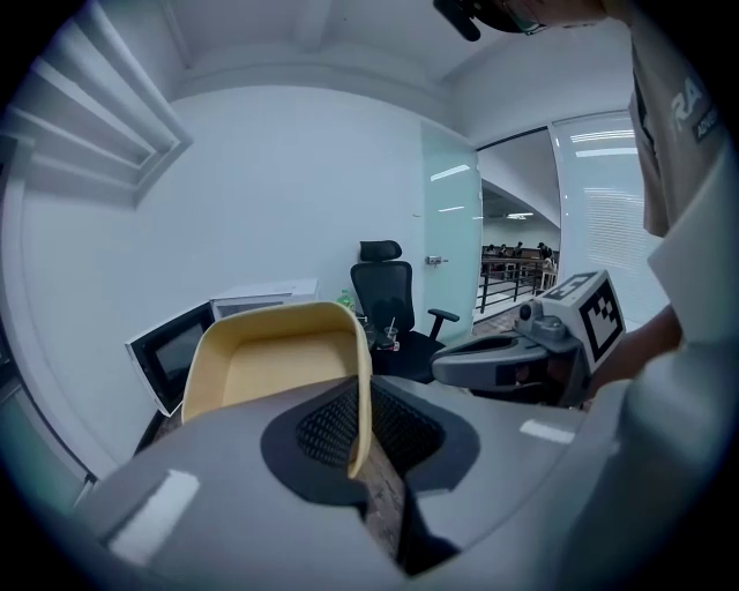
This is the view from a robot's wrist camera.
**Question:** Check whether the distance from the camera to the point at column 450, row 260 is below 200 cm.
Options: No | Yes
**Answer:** Yes

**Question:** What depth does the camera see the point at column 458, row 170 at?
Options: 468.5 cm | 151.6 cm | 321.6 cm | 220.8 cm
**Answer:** 151.6 cm

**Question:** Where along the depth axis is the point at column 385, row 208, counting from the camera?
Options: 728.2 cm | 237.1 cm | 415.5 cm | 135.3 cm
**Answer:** 135.3 cm

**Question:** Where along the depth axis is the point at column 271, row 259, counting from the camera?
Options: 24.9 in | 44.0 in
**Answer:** 44.0 in

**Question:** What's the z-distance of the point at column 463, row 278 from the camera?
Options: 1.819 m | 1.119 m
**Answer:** 1.819 m

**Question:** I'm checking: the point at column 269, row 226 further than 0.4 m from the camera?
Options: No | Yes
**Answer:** Yes

